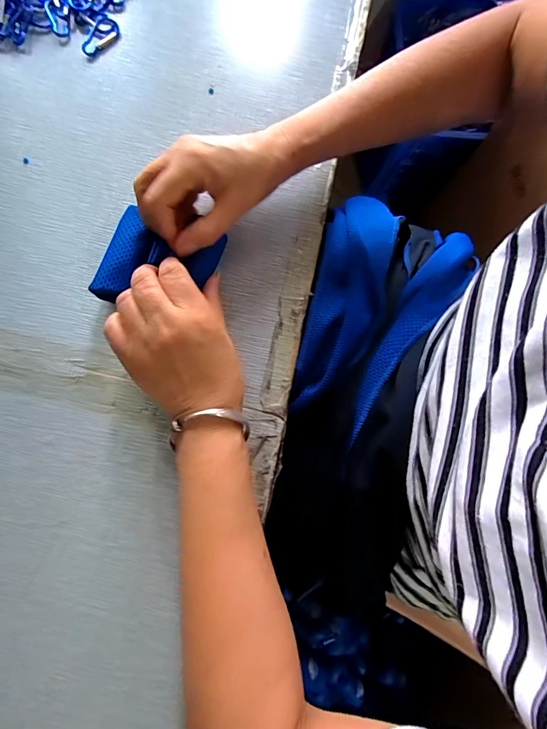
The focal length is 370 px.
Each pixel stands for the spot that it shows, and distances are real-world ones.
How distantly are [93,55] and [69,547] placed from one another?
1.436ft

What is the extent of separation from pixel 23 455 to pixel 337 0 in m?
0.52

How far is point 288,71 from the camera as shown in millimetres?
333

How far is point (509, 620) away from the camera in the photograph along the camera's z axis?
0.619 ft

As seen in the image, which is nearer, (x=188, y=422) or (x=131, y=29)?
(x=188, y=422)

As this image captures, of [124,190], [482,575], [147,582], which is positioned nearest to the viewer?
[482,575]

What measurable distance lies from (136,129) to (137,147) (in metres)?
0.02

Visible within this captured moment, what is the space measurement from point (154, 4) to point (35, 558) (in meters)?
0.51

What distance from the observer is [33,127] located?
30.2cm

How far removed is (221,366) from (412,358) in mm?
168

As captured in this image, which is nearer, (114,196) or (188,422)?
(188,422)

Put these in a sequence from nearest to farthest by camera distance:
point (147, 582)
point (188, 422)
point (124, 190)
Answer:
point (188, 422) < point (147, 582) < point (124, 190)

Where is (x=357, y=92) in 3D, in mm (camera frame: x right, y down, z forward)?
(61, -202, 259)

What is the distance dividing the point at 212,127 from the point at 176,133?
1.35 inches

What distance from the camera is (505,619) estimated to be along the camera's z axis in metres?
0.19

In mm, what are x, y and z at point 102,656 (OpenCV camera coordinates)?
(-120, 198, 267)

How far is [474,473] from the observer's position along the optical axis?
0.680 feet

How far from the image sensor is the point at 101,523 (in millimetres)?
278

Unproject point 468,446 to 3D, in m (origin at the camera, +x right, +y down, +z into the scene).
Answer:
(0.101, 0.041, 0.212)

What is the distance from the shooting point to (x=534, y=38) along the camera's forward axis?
10.29 inches

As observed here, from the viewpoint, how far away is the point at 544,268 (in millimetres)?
213

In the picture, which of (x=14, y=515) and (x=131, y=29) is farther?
(x=131, y=29)

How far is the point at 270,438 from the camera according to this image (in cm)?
29.8
